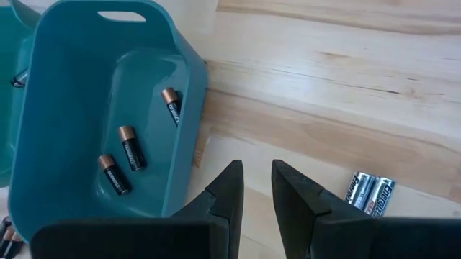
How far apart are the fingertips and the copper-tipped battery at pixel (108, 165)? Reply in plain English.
The straight-line distance between the gripper tips and the copper-tipped battery at pixel (108, 165) is 0.207 m.

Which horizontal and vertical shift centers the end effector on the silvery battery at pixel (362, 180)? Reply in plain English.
In the plane perpendicular to the gripper's axis, the tool must move to align with the silvery battery at pixel (362, 180) by 0.086 m to the right and 0.040 m down.

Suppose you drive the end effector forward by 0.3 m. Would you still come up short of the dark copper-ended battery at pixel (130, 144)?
No.

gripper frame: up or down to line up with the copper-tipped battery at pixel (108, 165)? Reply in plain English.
For pointing at the copper-tipped battery at pixel (108, 165), the required vertical shift in the end effector's frame is down.

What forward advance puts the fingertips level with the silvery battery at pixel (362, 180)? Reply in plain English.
Depth-wise, along the approach, the silvery battery at pixel (362, 180) lies in front of the fingers by 0.056 m.

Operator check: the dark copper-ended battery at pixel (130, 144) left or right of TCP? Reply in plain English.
To bring the tool in line with the dark copper-ended battery at pixel (130, 144), nudge it left.

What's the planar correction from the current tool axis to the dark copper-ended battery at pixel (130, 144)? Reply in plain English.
The in-plane displacement from the gripper axis to the dark copper-ended battery at pixel (130, 144) amounts to 0.118 m to the left and 0.042 m down.

